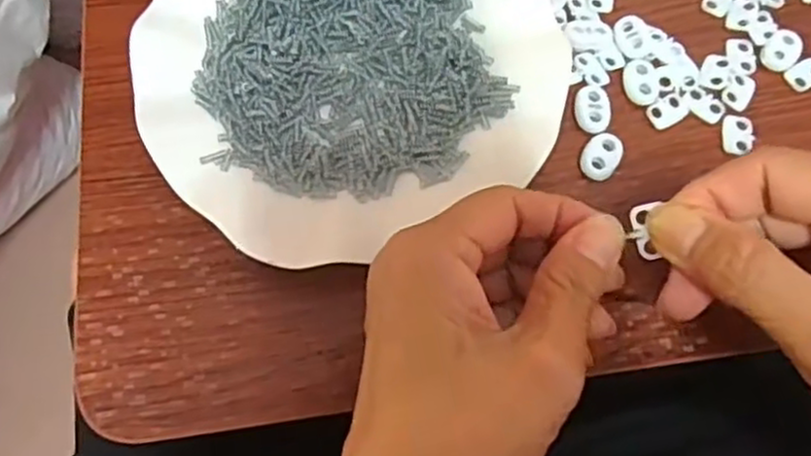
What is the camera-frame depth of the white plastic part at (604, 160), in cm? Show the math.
Edges: (614, 135), (588, 178)
True span across the view ≈ 2.2 cm
Span in pixels = √((614 - 588)² + (178 - 135)²) = 50 px
Focal length ≈ 710 px
Depth = focal length · true span / span in pixels = 710 · 2.2 / 50 = 31.2 cm
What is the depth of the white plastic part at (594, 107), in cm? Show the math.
Edges: (592, 84), (592, 135)
True span across the view ≈ 2.3 cm
Span in pixels = 135 - 84 = 51 px
Depth = focal length · true span / span in pixels = 710 · 2.3 / 51 = 32.0 cm
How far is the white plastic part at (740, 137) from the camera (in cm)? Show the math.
Edges: (737, 115), (737, 156)
True span across the view ≈ 1.8 cm
Span in pixels = 156 - 115 = 41 px
Depth = focal length · true span / span in pixels = 710 · 1.8 / 41 = 31.2 cm
